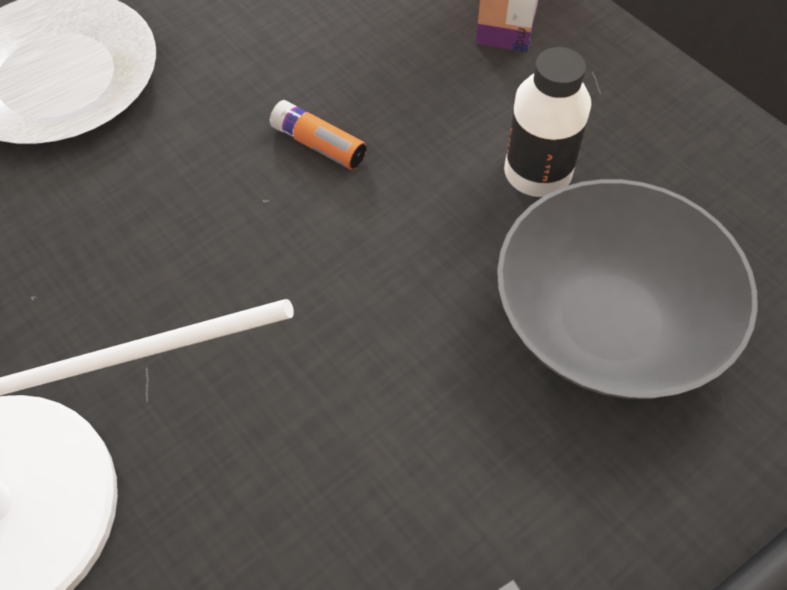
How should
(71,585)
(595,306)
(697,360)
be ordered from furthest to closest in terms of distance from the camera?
(595,306) → (697,360) → (71,585)

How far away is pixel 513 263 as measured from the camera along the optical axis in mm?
545

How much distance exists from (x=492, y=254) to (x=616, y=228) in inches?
3.21

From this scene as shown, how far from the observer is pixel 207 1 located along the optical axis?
0.716m

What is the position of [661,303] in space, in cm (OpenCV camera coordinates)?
(16.9, 0.5, 56.4)

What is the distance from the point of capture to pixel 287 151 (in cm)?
63.5

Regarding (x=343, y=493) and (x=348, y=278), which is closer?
(x=343, y=493)

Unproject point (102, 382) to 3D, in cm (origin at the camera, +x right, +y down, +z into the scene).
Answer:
(-17.6, 5.3, 54.2)

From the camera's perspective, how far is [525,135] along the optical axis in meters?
0.570

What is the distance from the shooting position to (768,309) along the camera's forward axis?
1.859ft

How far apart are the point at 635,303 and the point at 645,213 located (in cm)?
5.8

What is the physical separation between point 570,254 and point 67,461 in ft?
1.079

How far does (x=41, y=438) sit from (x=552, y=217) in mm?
332

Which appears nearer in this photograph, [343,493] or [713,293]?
[343,493]

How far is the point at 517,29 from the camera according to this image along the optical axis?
0.668 m

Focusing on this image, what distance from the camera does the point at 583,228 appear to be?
1.886 feet

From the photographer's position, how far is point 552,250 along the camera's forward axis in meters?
0.571
